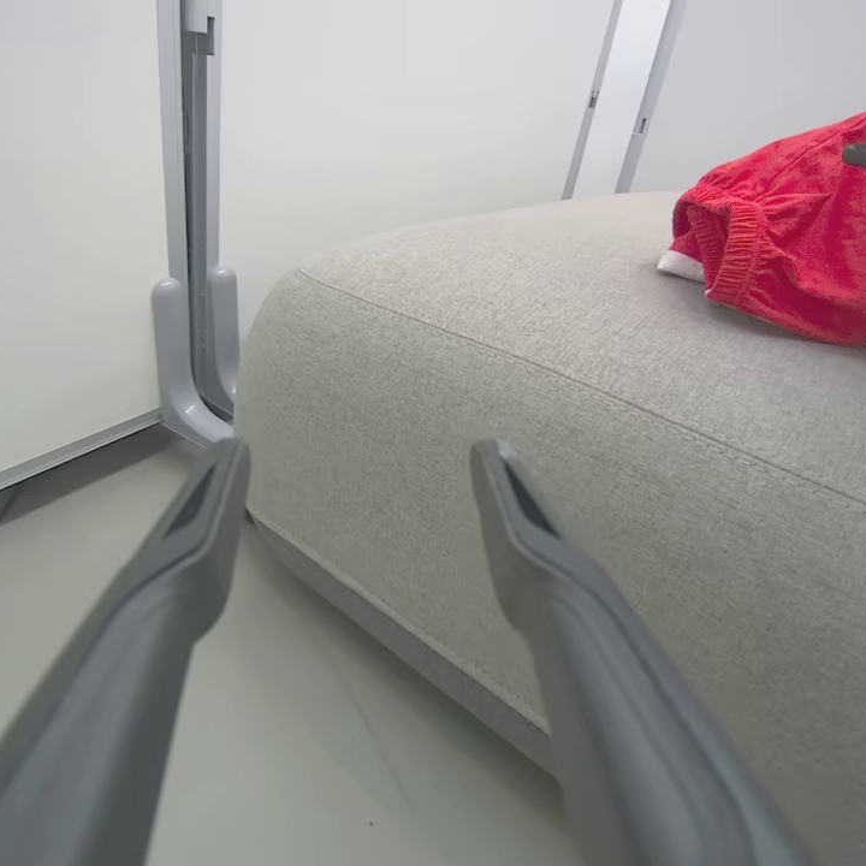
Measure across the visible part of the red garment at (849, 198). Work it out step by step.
Actual span ≈ 13.1 cm
Endpoints: (832, 341), (859, 115)
Span in the image = sqrt((859 - 832)^2 + (341 - 115)^2) = 228 px
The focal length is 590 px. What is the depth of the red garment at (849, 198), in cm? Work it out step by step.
Depth = focal length * actual span / span in the image = 590 * 13.1 / 228 = 33.9 cm
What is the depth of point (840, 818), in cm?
26.5
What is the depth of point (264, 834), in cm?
41.0
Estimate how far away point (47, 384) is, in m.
0.593
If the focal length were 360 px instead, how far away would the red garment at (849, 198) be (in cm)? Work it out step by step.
Depth = focal length * actual span / span in the image = 360 * 13.1 / 228 = 20.7 cm
